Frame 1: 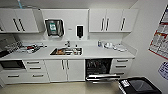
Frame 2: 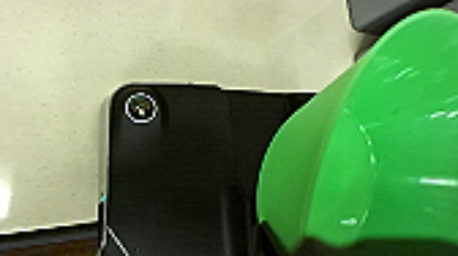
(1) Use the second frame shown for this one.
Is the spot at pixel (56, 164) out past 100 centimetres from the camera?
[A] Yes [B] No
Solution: [B]
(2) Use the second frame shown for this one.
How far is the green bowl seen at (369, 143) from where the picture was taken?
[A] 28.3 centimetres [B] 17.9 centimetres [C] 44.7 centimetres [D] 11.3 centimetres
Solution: [B]
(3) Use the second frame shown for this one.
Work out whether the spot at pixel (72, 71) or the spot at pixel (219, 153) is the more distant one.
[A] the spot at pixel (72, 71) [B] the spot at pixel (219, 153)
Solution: [A]
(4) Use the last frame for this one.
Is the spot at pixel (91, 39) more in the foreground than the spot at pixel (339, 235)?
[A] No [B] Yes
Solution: [A]
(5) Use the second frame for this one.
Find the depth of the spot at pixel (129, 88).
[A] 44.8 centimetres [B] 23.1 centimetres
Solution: [A]
